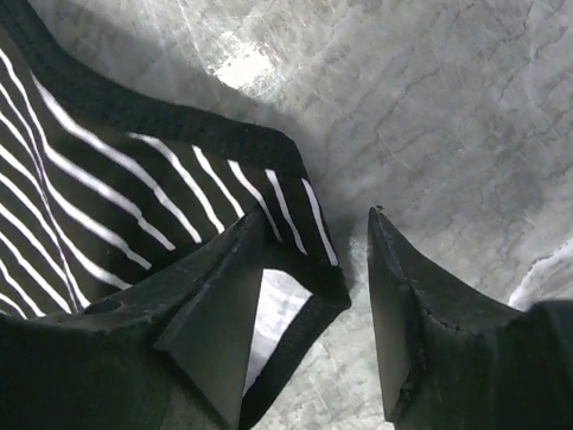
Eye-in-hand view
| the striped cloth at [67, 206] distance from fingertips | 8.1 centimeters |
